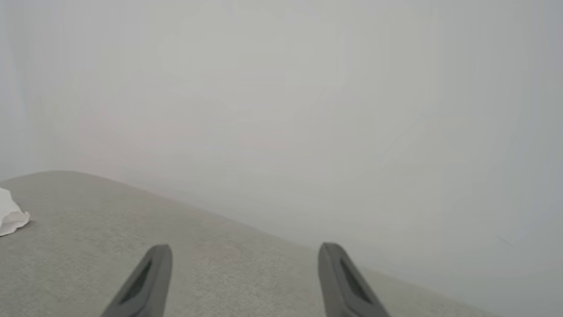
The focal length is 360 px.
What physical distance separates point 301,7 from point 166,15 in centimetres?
22.1

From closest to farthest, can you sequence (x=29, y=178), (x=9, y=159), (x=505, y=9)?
(x=505, y=9)
(x=29, y=178)
(x=9, y=159)

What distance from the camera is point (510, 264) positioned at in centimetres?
49.6

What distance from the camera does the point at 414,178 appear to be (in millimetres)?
508

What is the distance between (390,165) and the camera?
51.3cm

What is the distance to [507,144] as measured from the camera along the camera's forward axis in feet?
1.502

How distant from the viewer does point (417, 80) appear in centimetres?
47.0

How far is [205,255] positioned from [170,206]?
126mm

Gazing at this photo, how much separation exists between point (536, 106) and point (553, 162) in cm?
6.9

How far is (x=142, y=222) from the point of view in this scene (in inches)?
17.01

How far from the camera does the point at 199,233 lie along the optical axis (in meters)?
0.426

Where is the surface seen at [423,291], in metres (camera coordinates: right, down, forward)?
(0.148, 0.141, 0.388)

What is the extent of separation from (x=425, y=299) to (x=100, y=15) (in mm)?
659

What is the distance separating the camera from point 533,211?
1.540ft

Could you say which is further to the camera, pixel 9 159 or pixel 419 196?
pixel 9 159

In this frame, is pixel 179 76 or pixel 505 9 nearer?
pixel 505 9

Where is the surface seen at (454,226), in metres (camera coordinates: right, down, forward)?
(0.229, 0.092, 0.508)

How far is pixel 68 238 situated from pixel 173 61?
0.332 meters

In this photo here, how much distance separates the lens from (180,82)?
59.8cm

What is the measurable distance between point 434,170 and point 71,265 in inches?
17.67

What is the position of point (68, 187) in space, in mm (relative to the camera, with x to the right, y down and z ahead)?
(-318, 43, 503)

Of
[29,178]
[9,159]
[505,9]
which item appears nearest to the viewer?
[505,9]
